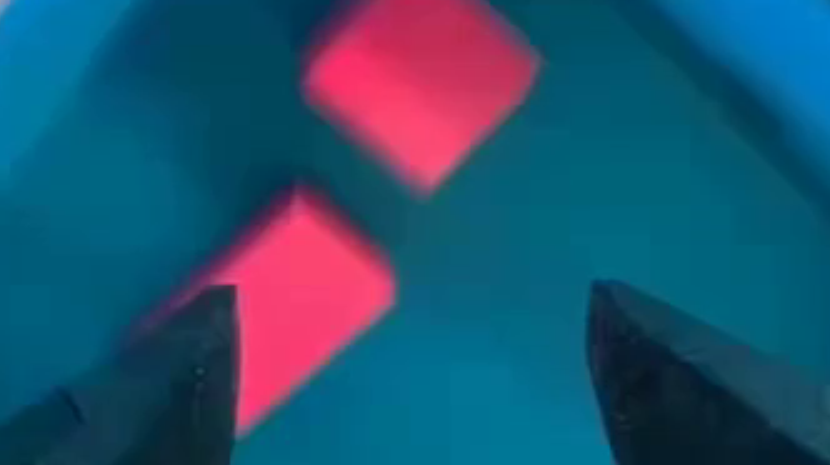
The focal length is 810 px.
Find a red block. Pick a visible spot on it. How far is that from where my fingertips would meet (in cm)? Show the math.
Where the fingertips would meet: at (425, 314), depth ≈ 10.9 cm
Red block: at (421, 66), depth ≈ 14.0 cm
Forward = object depth - fingertip depth = 14.0 - 10.9 = 3.1 cm
Right of the fingertips ≈ 0.2 cm
Down from the fingertips ≈ -3.8 cm
Total distance = √(forward² + right² + down²) = √(3.1² + 0.2² + (-3.8)²) = 4.9 cm
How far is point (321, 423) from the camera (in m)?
0.205
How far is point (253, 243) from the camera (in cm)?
16.5
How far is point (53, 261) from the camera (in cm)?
18.0
